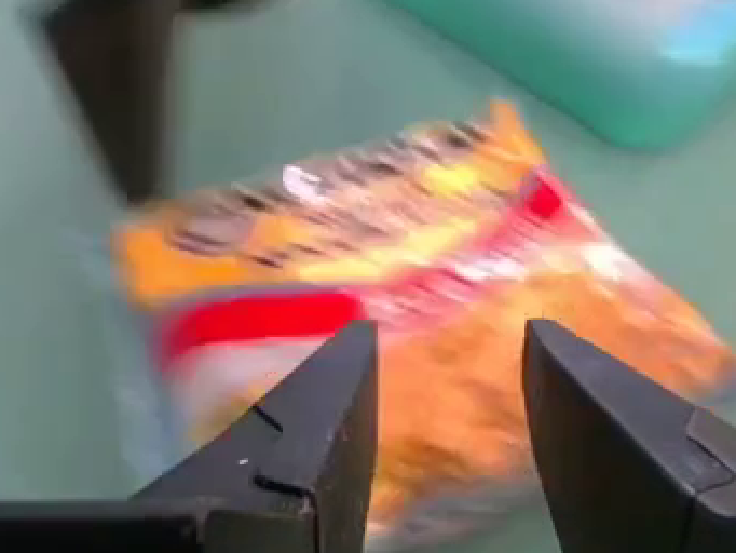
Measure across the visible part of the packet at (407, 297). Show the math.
Physical size ≈ 10.3 cm
Edges: (330, 156), (519, 499)
Size in the image = sqrt((519 - 330)^2 + (499 - 156)^2) = 392 px
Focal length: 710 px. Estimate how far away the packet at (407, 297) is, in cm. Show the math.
Distance from the camera = focal length * physical size / size in the image = 710 * 10.3 / 392 = 18.7 cm
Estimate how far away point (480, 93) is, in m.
0.26
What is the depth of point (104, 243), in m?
0.23
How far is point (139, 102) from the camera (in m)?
0.17
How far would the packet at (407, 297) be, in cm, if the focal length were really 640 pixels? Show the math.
Distance from the camera = focal length * physical size / size in the image = 640 * 10.3 / 392 = 16.8 cm
